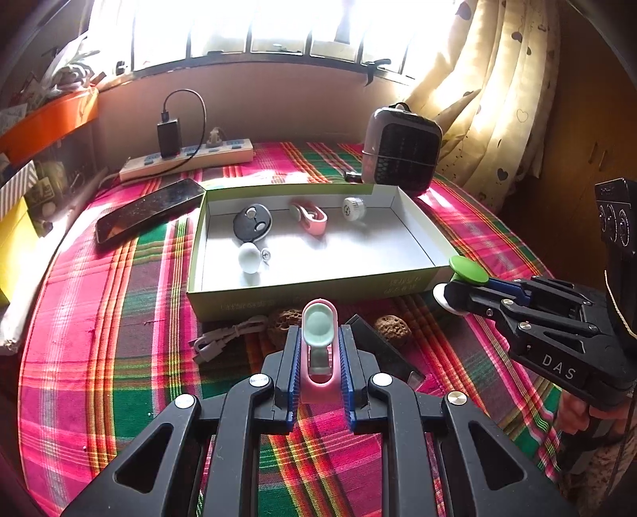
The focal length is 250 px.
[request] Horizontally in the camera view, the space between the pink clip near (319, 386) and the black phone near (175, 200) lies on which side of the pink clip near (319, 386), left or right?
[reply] Left
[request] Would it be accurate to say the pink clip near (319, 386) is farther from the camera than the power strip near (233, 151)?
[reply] No
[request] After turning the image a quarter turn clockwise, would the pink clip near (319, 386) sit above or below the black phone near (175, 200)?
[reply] Below
